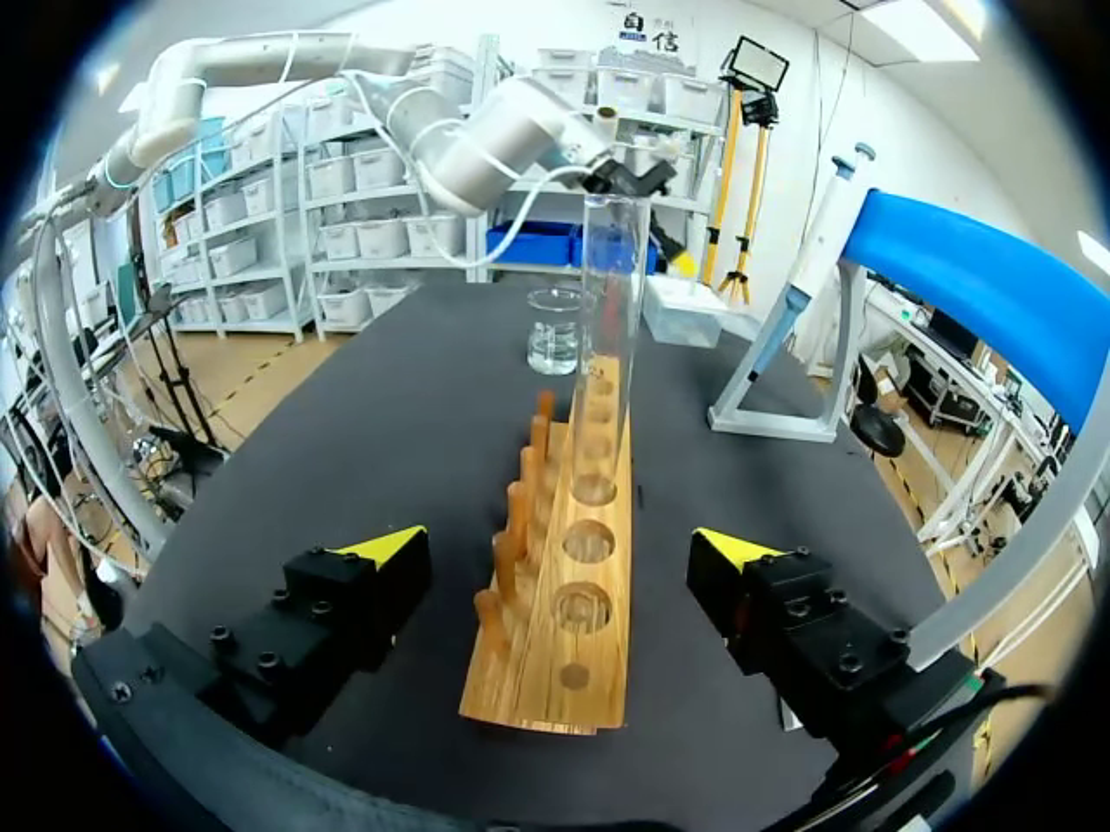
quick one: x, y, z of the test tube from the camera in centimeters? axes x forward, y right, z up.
(9.6, 1.5, 5.1)
